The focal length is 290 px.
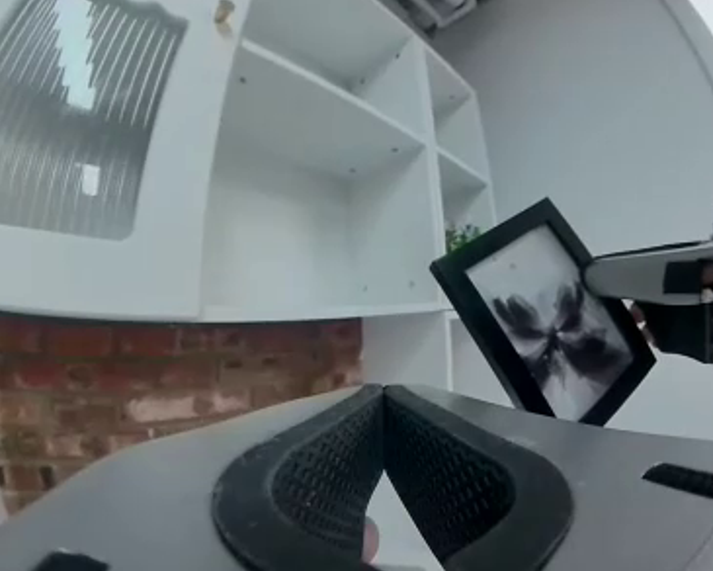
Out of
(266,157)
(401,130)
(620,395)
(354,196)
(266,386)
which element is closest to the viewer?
(620,395)

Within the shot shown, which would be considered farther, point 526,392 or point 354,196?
point 354,196

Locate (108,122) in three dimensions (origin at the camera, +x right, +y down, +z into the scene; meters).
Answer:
(-0.218, -0.132, 0.189)

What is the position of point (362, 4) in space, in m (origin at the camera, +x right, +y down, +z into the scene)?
(0.006, -0.595, 0.463)

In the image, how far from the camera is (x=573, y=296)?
17.8 cm

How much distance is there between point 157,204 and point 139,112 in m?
0.090

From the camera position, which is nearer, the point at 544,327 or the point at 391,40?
the point at 544,327

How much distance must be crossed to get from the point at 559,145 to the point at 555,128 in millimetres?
73

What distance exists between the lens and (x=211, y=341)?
545 millimetres

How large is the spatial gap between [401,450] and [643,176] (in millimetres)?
1086

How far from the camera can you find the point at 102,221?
0.193m

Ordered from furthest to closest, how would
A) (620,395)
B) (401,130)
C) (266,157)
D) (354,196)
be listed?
(354,196)
(266,157)
(401,130)
(620,395)

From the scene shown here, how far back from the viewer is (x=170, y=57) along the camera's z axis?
215 millimetres

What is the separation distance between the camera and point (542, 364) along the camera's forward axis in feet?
0.557

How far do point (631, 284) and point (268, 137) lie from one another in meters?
0.557

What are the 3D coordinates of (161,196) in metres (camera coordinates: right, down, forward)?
(-0.169, -0.071, 0.221)

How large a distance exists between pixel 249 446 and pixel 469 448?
0.058 meters

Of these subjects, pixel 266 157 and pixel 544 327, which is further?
pixel 266 157

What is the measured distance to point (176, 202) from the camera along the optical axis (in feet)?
0.754

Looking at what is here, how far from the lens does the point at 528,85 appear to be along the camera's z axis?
0.888m

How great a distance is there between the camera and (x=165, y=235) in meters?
0.224

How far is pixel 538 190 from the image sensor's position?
906 millimetres

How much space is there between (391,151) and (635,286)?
51.1 cm
